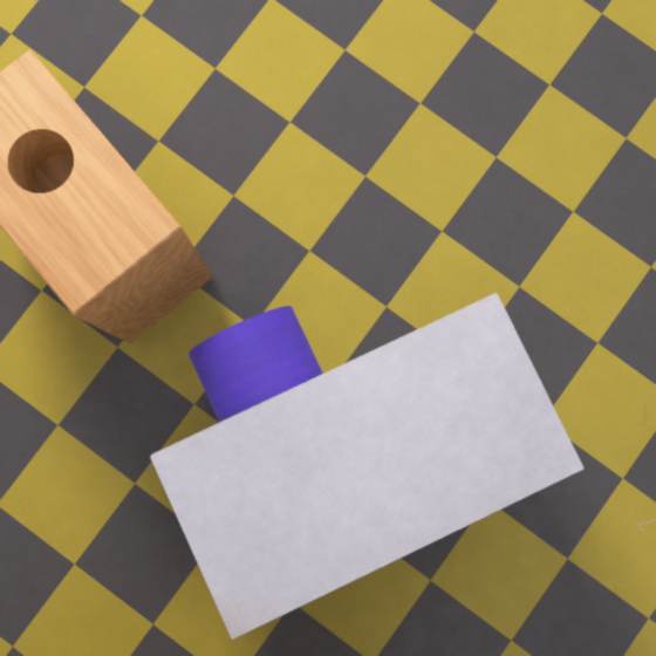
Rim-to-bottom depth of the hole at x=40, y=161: 2.2 centimeters
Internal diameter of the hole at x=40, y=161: 1.7 centimeters
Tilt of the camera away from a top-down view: 7°
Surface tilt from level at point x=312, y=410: 0°
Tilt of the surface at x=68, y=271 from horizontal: 0°
